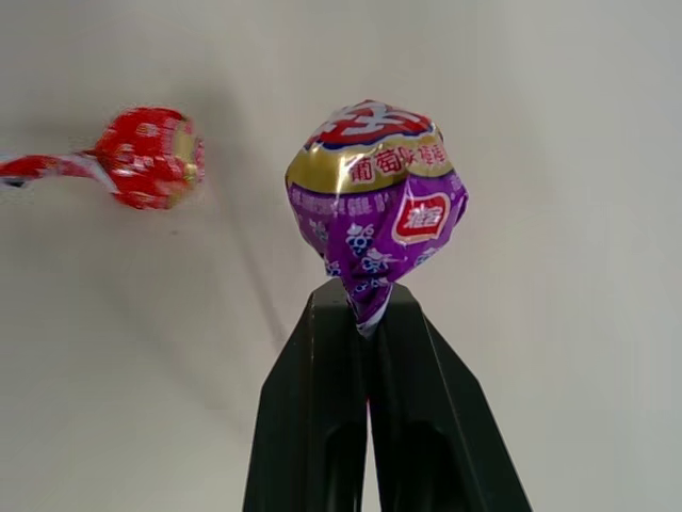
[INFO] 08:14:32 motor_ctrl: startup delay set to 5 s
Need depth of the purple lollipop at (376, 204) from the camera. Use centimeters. around 6.7cm
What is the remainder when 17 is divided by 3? The remainder is 2.
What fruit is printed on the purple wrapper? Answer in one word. Grapes
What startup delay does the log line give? 5 seconds
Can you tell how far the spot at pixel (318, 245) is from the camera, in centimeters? around 7.1cm
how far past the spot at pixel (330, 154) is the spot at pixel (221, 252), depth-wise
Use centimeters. around 6.2cm
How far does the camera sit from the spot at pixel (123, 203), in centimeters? around 12.5cm
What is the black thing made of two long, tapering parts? It is a gripper.
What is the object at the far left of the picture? A red wrapped lollipop
